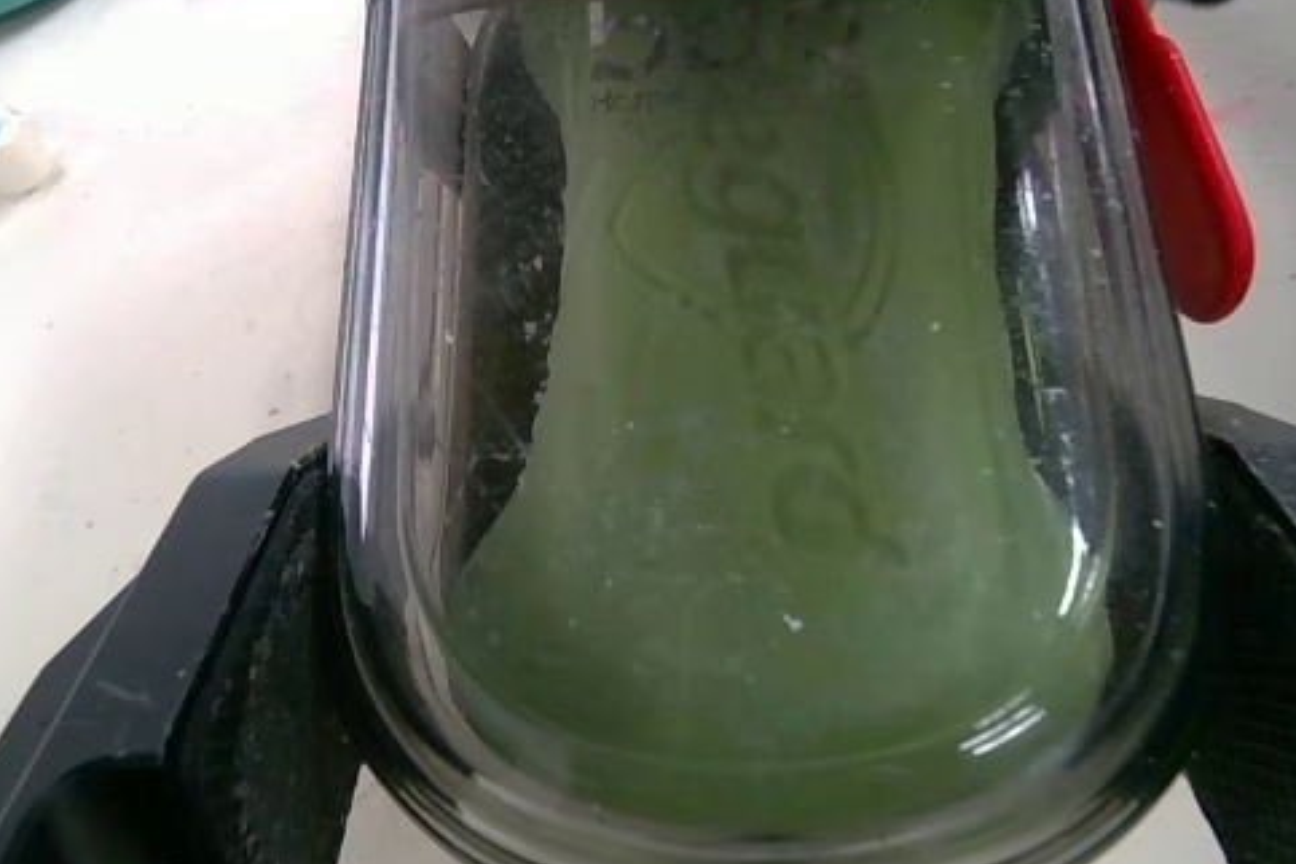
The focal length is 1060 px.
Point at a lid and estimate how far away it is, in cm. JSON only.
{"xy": [774, 508], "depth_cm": 7.0}
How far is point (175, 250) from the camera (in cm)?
24.6
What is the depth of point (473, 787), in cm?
7.0
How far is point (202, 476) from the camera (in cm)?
7.6
